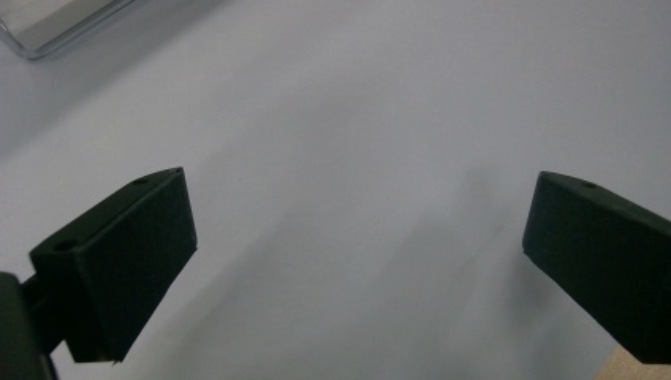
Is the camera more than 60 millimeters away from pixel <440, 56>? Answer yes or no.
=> Yes.
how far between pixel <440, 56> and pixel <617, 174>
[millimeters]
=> 81 millimeters.
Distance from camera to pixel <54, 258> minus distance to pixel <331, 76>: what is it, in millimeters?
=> -94 millimeters.
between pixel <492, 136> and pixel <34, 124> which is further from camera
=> Pixel <34, 124>.
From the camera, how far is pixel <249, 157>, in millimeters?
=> 137 millimeters.
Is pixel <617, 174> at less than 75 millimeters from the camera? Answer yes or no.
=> No.
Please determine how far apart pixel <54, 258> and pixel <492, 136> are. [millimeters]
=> 134 millimeters.
